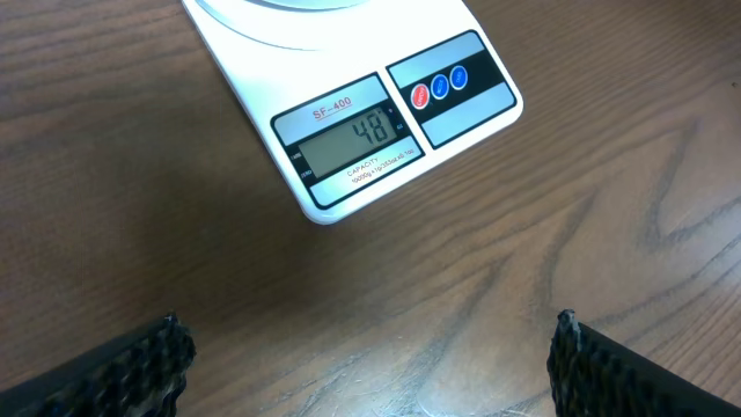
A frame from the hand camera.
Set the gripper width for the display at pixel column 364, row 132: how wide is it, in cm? I'd say 2.1 cm.
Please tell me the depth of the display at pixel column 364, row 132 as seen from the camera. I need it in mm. Roughly 204 mm.
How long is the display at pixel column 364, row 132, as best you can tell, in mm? Around 52 mm long.
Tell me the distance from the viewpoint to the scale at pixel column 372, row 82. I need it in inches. Estimated at 8.3 in.
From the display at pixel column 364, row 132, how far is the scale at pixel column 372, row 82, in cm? It comes to 3.0 cm.
